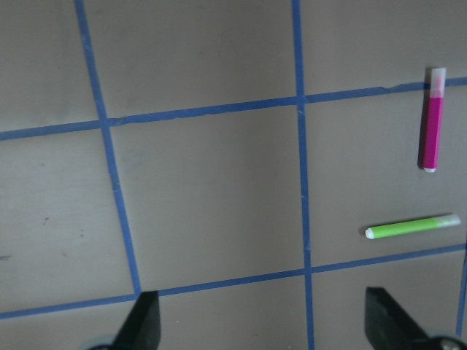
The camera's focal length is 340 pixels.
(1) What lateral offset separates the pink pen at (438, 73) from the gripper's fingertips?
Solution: Right by 23.6 centimetres
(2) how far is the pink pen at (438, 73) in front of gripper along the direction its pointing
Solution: 27.2 centimetres
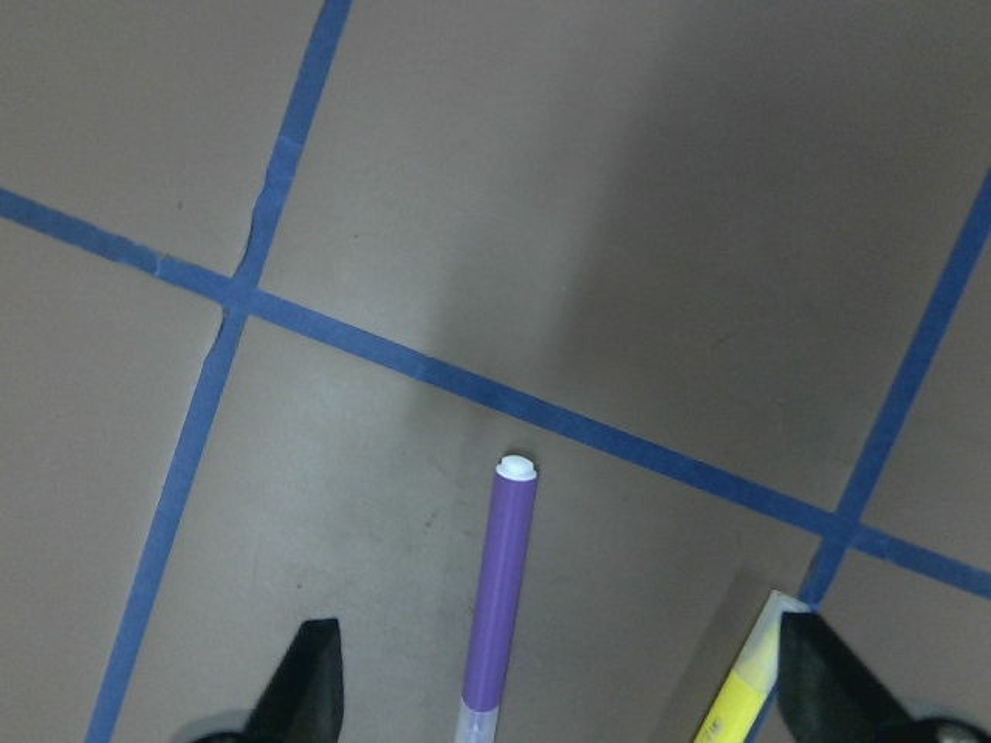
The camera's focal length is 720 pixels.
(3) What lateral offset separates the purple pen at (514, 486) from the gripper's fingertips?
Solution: Left by 0.8 centimetres
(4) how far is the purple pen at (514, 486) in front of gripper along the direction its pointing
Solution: 10.1 centimetres
